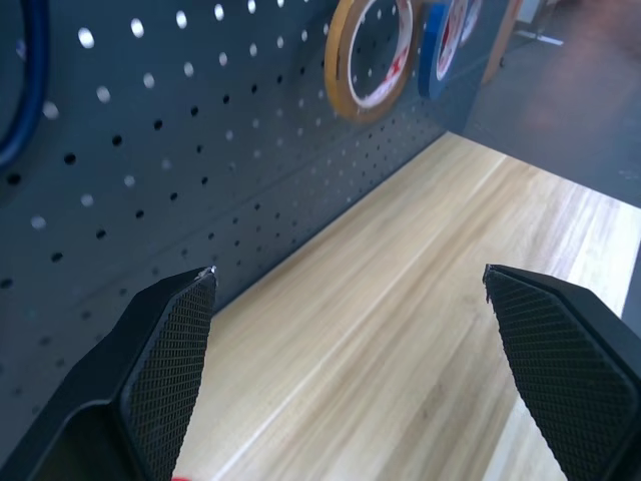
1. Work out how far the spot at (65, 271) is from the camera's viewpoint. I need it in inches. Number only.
8.1
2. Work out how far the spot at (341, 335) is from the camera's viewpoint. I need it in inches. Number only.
12.7
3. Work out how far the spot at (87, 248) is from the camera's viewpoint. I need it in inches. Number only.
8.2
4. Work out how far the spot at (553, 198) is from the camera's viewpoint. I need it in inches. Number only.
19.4
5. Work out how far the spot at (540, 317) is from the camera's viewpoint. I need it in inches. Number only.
3.2
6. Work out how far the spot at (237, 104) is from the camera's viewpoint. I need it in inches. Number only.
9.4
